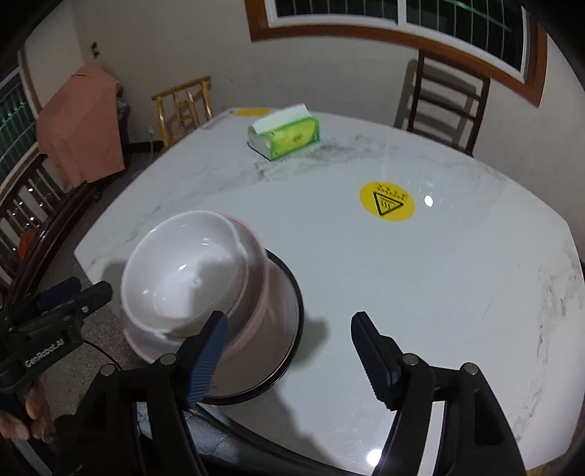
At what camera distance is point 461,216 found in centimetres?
31.3

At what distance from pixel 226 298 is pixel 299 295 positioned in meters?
0.098

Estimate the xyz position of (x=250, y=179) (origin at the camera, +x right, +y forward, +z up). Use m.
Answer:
(-0.073, 0.408, 0.141)

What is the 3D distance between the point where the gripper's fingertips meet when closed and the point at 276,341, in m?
0.091

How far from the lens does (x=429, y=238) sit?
0.970 feet

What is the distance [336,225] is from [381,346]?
257 mm

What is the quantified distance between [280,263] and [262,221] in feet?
0.350

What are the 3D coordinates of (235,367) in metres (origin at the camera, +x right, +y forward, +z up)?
(-0.052, 0.194, -0.111)

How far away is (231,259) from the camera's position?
0.201m

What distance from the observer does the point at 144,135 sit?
1.732 meters

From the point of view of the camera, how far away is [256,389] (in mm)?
180

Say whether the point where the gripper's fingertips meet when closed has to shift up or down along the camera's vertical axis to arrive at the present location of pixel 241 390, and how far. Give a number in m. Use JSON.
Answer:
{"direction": "down", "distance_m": 0.088}

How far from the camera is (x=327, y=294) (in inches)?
10.46

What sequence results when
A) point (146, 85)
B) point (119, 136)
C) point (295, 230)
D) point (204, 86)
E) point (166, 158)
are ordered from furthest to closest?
point (119, 136) → point (146, 85) → point (204, 86) → point (166, 158) → point (295, 230)

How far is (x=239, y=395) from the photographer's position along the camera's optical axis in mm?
174

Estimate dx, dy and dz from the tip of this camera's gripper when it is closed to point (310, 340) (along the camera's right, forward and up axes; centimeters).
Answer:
(2.3, 10.7, -6.0)

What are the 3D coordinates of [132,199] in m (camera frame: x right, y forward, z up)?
(-0.379, 0.436, 0.131)

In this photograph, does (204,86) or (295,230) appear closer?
(295,230)

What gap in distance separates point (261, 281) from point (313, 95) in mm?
1195

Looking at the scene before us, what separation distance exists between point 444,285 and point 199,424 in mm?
359

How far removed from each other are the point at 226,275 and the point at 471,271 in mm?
337

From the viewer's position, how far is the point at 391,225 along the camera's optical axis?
1.033 ft

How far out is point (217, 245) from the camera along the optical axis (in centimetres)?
20.6

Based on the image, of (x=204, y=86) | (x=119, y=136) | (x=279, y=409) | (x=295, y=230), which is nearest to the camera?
(x=279, y=409)

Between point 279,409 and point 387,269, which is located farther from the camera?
point 387,269

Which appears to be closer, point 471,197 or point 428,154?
point 471,197

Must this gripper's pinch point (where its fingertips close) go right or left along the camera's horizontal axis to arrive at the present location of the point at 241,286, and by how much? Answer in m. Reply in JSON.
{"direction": "left", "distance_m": 0.034}
